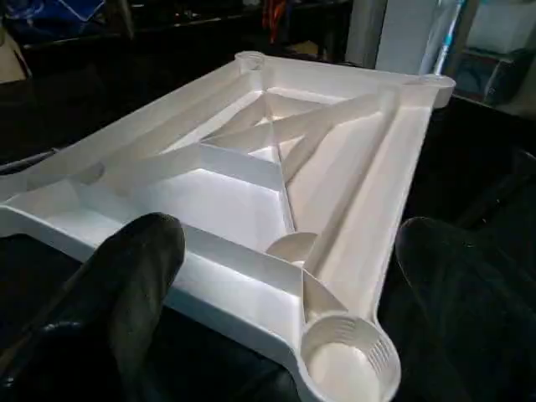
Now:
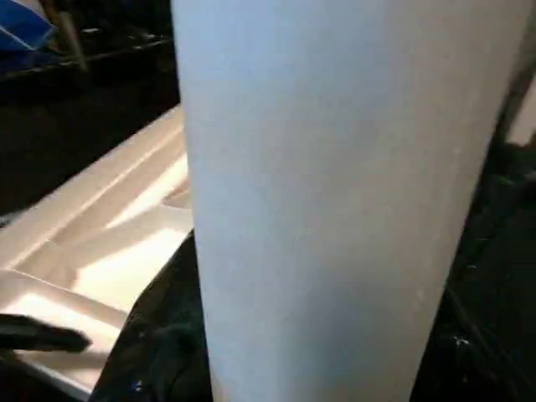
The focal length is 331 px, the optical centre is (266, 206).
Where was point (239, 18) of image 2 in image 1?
out of view
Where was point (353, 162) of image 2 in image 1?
out of view
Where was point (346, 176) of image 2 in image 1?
out of view
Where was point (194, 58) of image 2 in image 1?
out of view
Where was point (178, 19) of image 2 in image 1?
out of view
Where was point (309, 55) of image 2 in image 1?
out of view
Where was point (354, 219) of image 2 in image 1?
out of view
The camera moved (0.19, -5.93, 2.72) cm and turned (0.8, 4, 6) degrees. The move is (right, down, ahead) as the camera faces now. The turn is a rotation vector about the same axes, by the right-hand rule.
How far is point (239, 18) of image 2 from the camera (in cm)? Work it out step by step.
In image 1: out of view, so can't triangulate
Estimated depth ~ 4.2 cm
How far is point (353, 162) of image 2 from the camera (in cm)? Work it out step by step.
In image 1: out of view, so can't triangulate
Estimated depth ~ 4.5 cm
